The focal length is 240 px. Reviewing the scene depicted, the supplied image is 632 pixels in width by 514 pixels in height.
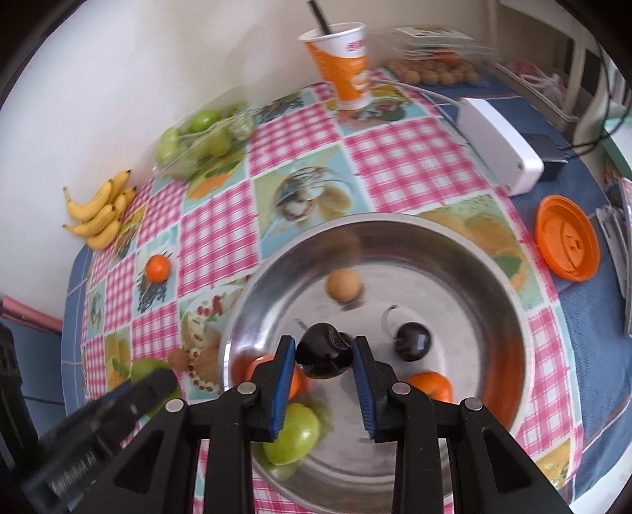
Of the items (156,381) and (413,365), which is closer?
(156,381)

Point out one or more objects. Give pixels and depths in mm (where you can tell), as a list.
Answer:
- plate (494, 316): 139 mm
- dark cherry (324, 350): 109 mm
- small brown fruit (344, 286): 178 mm
- orange lid (567, 243)
- straw (320, 17)
- white box (500, 146): 156 mm

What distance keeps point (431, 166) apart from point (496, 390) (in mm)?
212

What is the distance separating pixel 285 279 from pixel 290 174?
0.441 feet

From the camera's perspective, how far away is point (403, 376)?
16.3 centimetres

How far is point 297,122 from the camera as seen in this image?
29.8 centimetres

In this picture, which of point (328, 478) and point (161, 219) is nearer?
point (328, 478)

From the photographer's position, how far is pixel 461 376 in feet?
0.483

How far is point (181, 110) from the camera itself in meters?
0.316

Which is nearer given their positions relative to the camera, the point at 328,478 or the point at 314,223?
the point at 328,478

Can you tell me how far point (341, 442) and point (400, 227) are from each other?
17.3 centimetres

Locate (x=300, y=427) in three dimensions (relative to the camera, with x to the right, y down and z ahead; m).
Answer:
(-0.014, 0.104, 0.146)

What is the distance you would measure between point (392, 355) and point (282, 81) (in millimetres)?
443

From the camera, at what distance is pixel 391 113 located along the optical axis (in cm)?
24.6

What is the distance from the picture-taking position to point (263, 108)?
1.126ft

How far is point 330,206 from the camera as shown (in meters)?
0.229

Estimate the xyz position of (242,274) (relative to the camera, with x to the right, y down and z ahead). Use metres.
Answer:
(-0.079, -0.003, 0.236)

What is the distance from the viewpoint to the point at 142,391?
0.096 meters
